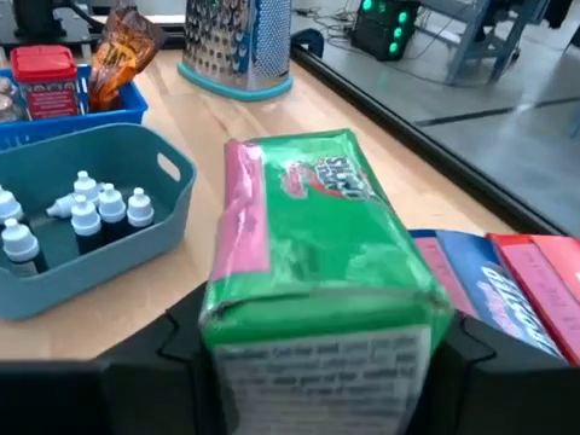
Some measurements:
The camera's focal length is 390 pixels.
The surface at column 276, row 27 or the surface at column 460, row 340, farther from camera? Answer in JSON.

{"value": "surface at column 276, row 27"}

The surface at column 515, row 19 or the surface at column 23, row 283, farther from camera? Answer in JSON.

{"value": "surface at column 515, row 19"}

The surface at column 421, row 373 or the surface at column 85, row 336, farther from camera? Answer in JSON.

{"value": "surface at column 85, row 336"}

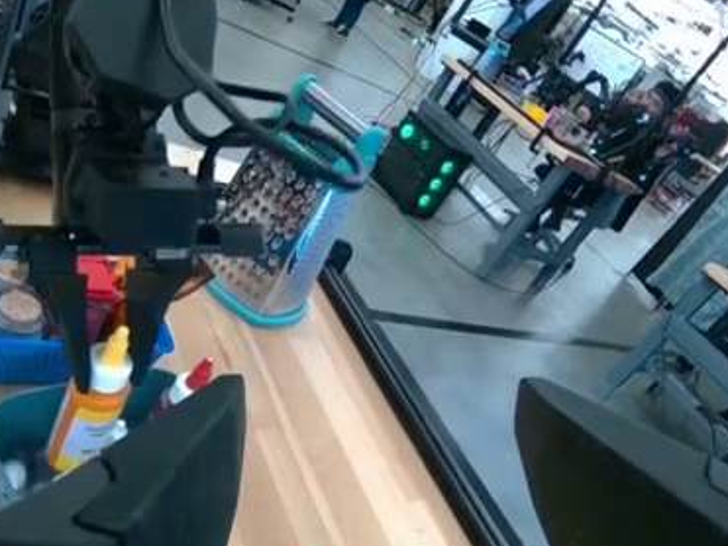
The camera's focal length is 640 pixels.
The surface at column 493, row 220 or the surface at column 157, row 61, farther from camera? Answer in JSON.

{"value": "surface at column 493, row 220"}

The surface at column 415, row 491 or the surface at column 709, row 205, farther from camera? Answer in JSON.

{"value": "surface at column 709, row 205"}

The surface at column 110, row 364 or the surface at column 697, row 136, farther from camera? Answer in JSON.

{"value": "surface at column 697, row 136"}

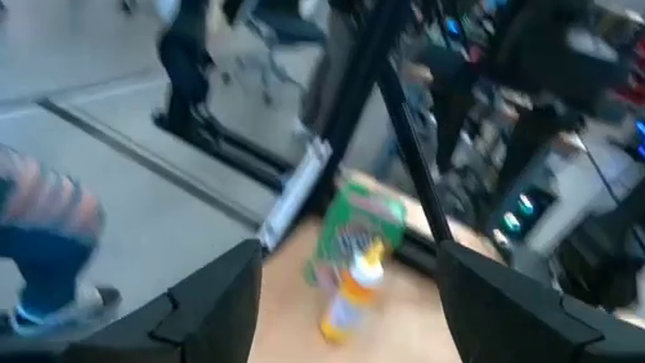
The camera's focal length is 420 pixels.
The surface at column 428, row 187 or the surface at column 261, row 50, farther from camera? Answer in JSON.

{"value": "surface at column 261, row 50"}

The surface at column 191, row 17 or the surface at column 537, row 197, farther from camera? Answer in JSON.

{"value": "surface at column 537, row 197"}

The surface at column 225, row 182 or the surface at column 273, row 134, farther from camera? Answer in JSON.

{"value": "surface at column 273, row 134"}

